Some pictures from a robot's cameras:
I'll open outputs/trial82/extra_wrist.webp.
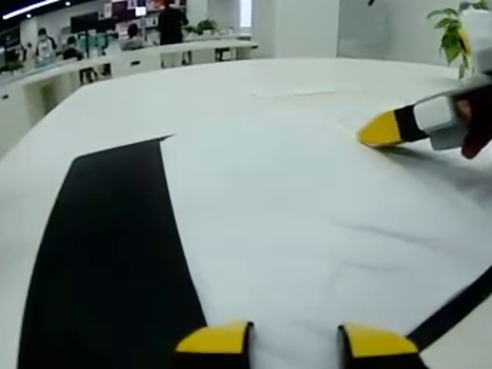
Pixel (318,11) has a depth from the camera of 256.0 centimeters.
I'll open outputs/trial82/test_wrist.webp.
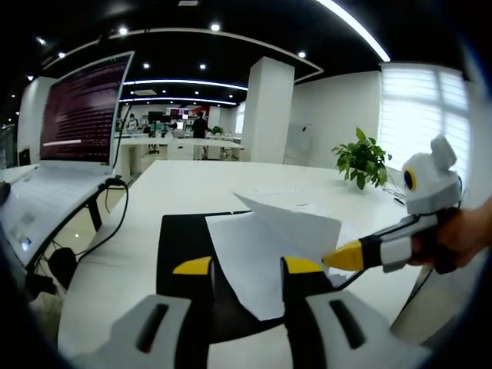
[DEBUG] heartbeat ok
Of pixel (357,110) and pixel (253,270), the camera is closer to pixel (253,270).
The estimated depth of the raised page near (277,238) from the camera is 33.4 centimeters.
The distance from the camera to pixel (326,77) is 273.9 centimeters.
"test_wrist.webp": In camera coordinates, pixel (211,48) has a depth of 250.7 centimeters.
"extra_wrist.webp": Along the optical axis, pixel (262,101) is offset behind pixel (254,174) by 22.3 centimeters.
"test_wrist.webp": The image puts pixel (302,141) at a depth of 337.6 centimeters.
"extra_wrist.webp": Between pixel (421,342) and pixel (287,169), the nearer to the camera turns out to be pixel (421,342).
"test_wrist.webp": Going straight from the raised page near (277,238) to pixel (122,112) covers 643.6 centimeters.
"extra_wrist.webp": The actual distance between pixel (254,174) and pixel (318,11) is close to 295.3 centimeters.
